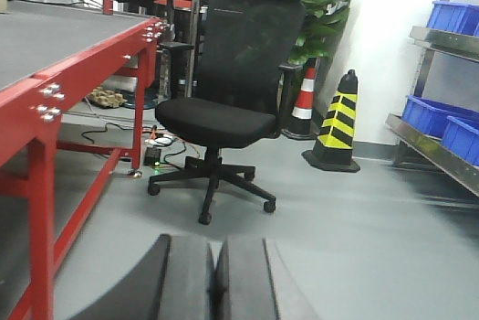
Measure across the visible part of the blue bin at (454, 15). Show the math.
Actual span ≈ 13.9 cm
Opposite edges: (452, 31), (457, 3)
Span in pixels = sqrt((457 - 452)^2 + (31 - 3)^2) = 28 px
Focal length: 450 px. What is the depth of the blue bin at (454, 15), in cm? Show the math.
Depth = focal length * actual span / span in pixels = 450 * 13.9 / 28 = 223.4 cm
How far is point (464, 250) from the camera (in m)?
2.06
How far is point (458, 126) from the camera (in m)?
2.19
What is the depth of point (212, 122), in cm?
184.0
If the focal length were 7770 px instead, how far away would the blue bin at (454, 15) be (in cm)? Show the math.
Depth = focal length * actual span / span in pixels = 7770 * 13.9 / 28 = 3857.2 cm
